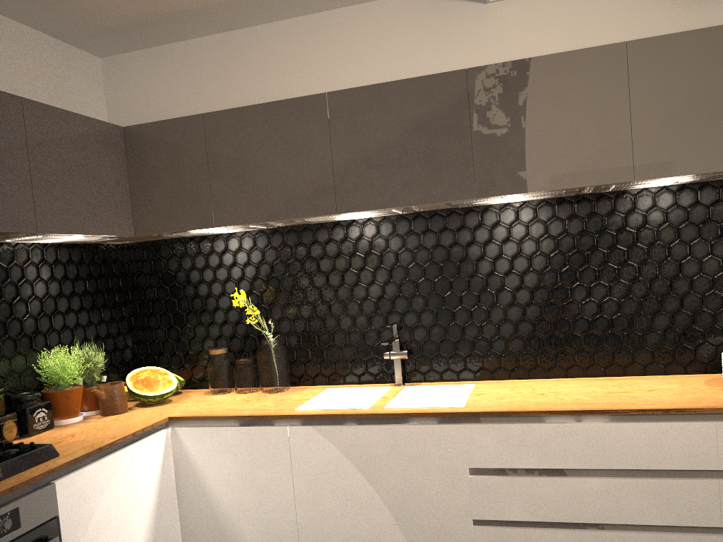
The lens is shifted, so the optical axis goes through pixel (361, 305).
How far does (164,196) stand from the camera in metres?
2.96

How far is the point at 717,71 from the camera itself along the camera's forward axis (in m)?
2.29

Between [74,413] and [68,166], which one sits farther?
[74,413]

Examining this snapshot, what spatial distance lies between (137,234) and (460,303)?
159 cm

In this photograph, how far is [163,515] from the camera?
8.80 ft

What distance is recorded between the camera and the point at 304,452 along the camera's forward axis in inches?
102

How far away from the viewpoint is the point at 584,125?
2.43 metres

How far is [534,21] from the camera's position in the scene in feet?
9.13

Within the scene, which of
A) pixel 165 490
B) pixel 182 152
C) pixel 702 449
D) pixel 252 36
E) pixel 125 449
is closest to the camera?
pixel 702 449

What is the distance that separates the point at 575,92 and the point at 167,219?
188cm

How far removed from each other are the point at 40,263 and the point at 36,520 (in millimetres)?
1312

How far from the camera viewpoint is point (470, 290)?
2943 millimetres

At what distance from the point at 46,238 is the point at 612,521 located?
2.51 metres

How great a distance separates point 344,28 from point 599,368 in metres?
2.00

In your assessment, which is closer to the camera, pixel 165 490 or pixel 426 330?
pixel 165 490

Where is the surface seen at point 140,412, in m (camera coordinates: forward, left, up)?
(2.91, 1.03, -0.50)

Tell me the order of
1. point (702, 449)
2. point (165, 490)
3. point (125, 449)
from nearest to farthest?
point (702, 449) < point (125, 449) < point (165, 490)

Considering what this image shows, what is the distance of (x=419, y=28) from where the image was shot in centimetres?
293

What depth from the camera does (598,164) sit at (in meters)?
2.43

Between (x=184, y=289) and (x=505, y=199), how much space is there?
1.75 metres

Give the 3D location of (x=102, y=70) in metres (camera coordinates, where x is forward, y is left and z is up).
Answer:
(3.41, 1.42, 1.28)

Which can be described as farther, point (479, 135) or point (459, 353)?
point (459, 353)

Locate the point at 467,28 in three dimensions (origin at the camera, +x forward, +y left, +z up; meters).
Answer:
(2.87, -0.48, 1.27)
